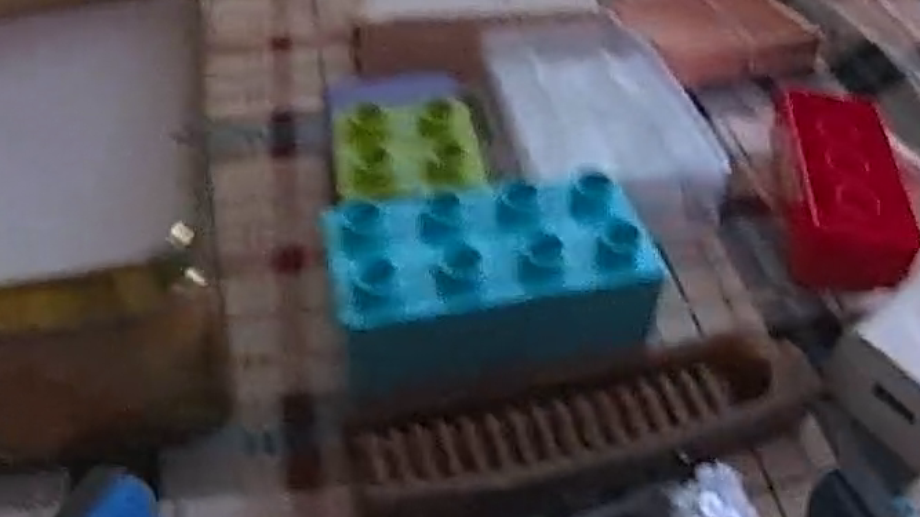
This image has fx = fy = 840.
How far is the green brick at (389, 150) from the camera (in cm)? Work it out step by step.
Actual size ≈ 3.2 cm
Edges: (332, 155), (479, 143)
Size in the image = √((479 − 332)² + (155 − 143)²) = 147 px
Depth = focal length × actual size / size in the image = 840 × 3.2 / 147 = 18.3 cm
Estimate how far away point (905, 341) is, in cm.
17.0
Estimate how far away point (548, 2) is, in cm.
26.1
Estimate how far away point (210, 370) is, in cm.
16.3
